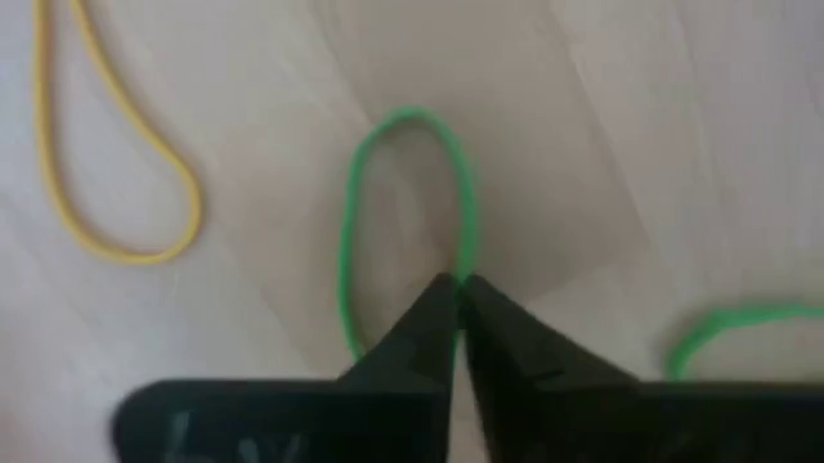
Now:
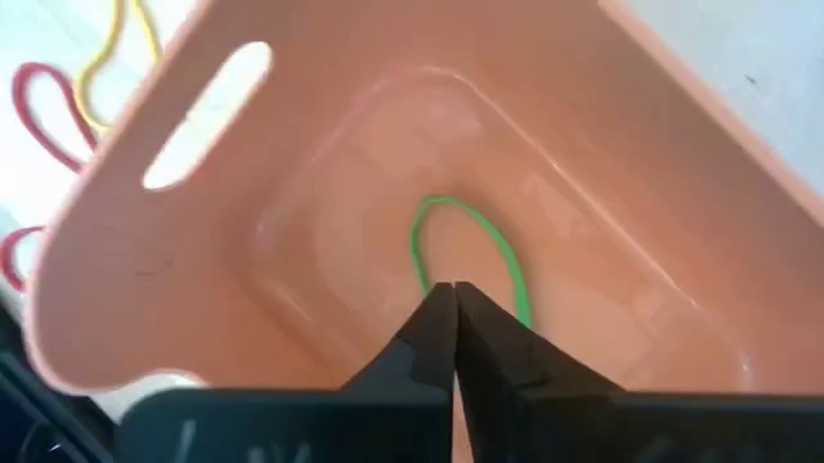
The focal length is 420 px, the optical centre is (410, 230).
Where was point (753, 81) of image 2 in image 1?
out of view
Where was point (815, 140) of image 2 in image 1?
out of view
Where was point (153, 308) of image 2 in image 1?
out of view
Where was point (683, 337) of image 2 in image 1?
out of view
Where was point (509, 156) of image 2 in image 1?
out of view
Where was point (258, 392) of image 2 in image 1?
on the gripper
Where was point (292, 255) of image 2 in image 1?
out of view
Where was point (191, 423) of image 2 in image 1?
on the gripper
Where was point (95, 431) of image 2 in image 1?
out of view
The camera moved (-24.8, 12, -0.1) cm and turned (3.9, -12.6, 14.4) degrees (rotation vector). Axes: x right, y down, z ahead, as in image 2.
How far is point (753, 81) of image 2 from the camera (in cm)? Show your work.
In image 1: out of view, so can't triangulate
Estimated depth ≈ 13.3 cm
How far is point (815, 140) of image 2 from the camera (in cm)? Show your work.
In image 1: out of view, so can't triangulate
Estimated depth ≈ 13.3 cm
